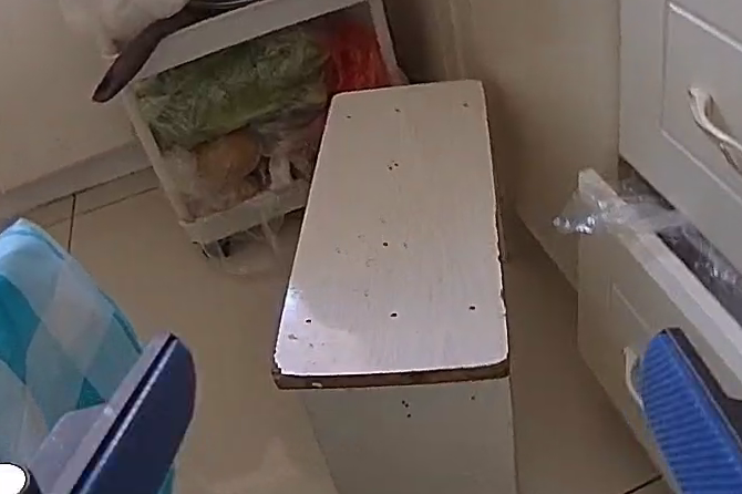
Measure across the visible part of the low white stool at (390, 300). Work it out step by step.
Real size ≈ 16.6 cm
Opposite edges: (284, 307), (503, 293)
Apparent size = √((503 - 284)² + (307 - 293)²) = 219 px
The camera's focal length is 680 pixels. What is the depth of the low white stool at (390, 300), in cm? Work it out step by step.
Depth = focal length · real size / apparent size = 680 · 16.6 / 219 = 51.5 cm
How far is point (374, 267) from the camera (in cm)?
53.2
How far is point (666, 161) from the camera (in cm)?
45.0
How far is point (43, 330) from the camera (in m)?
0.364
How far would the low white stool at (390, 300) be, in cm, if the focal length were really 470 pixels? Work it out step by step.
Depth = focal length · real size / apparent size = 470 · 16.6 / 219 = 35.6 cm
